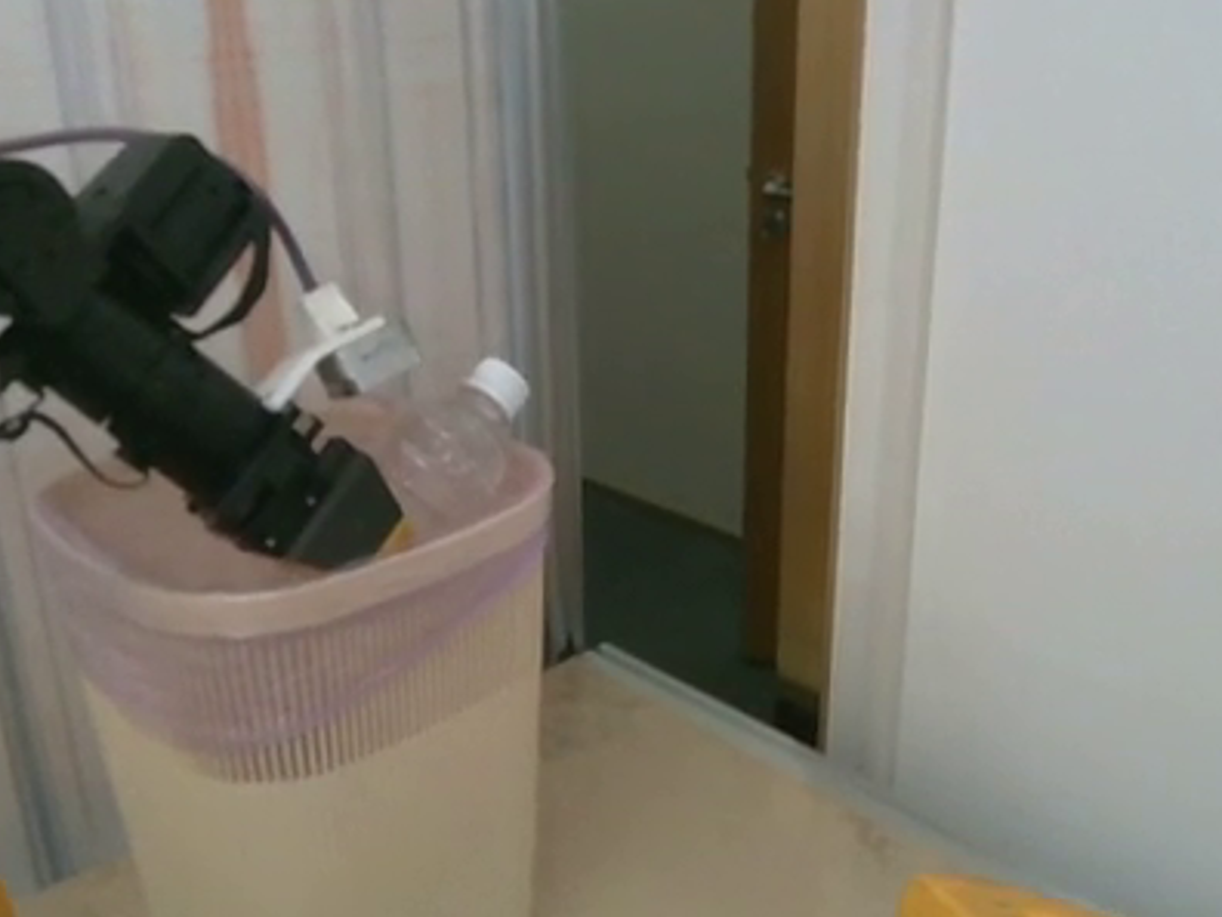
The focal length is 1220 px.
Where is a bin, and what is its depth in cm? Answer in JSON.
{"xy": [316, 736], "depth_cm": 56.4}
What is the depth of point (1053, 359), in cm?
74.7
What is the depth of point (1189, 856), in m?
0.755
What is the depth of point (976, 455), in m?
0.812
